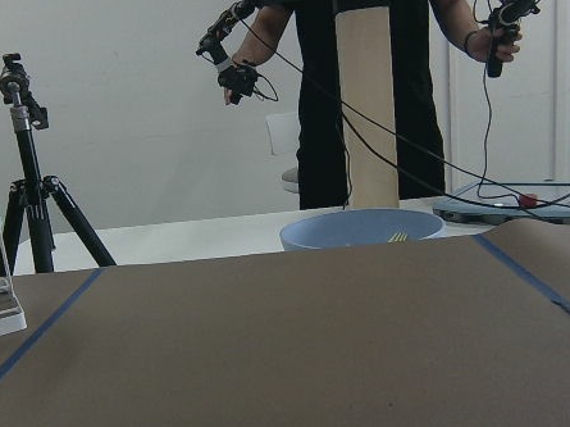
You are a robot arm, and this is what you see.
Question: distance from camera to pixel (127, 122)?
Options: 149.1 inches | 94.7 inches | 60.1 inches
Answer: 94.7 inches

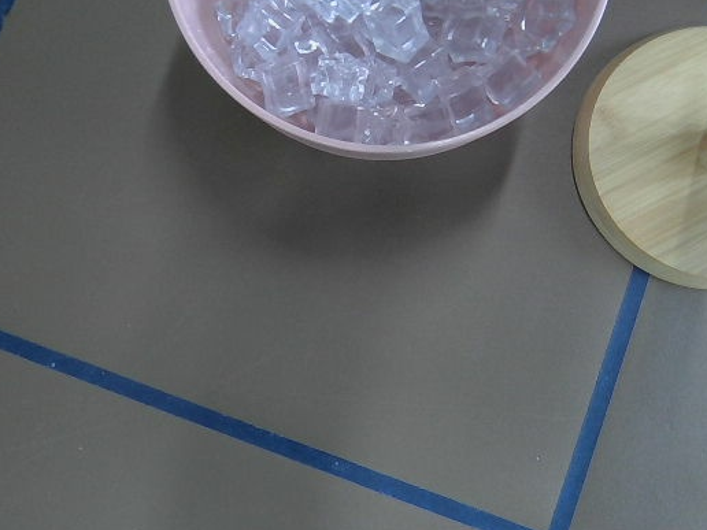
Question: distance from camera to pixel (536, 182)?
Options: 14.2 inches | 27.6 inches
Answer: 14.2 inches

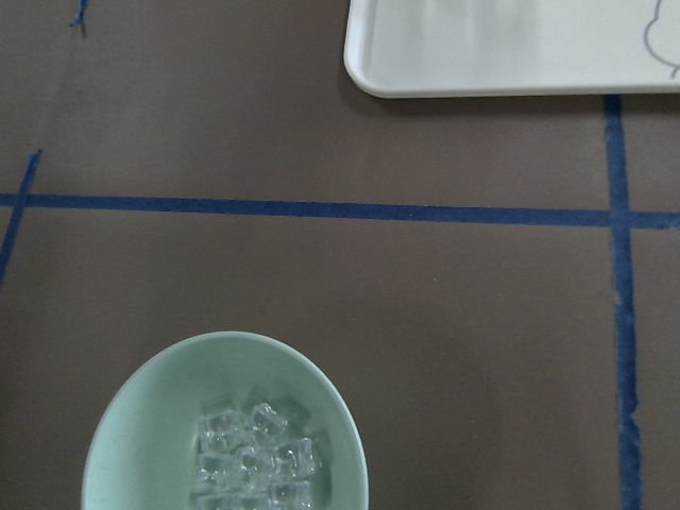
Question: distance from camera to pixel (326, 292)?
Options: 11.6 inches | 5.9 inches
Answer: 11.6 inches

